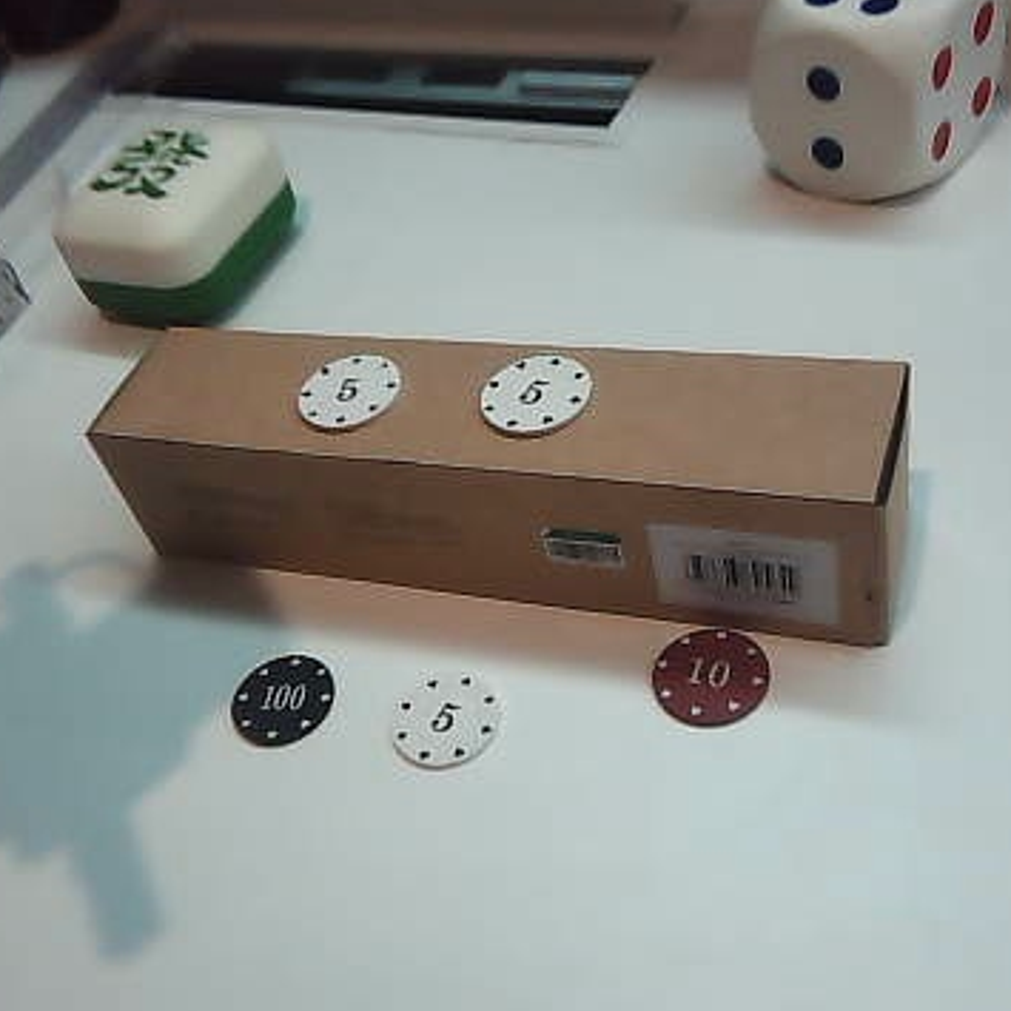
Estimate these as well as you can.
Question: I'm about to grab the maroon chip near 710,679. How wide is it?
A. 3.8 centimeters
B. 8.3 centimeters
Answer: A.

Question: Could you tell me whether the green-and-white mahjong block near 177,206 would fit into a gap 24 centimeters wide?
A. Yes
B. No
Answer: A.

Question: What's the depth of the green-and-white mahjong block near 177,206 in this frame?
A. 17.7 centimeters
B. 26.6 centimeters
C. 59.9 centimeters
D. 39.9 centimeters
Answer: C.

Question: Who's closer to the camera, the maroon chip near 710,679 or the large die near 875,64?
A. the maroon chip
B. the large die
Answer: A.

Question: Estimate depth: the rectangular box near 505,477.
A. 42.4 centimeters
B. 27.4 centimeters
Answer: A.

